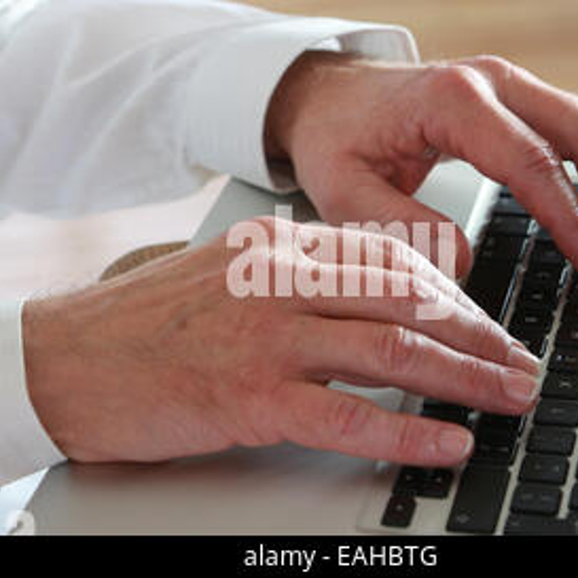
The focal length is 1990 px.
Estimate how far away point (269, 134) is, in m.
0.913
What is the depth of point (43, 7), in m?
1.001
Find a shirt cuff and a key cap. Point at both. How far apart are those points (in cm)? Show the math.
Shirt cuff: pixel (257, 81), depth ≈ 91.5 cm
Key cap: pixel (479, 500), depth ≈ 68.3 cm
Offset across the image ≈ 18.9 cm
Depth offset = 91.5 − 68.3 = 23.2 cm
Straight-line distance = √(offset across the image² + depth offset²) = √(18.9² + 23.2²) = 29.9 cm
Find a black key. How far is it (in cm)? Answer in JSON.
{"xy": [560, 526], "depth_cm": 67.0}
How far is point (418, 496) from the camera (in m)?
0.692
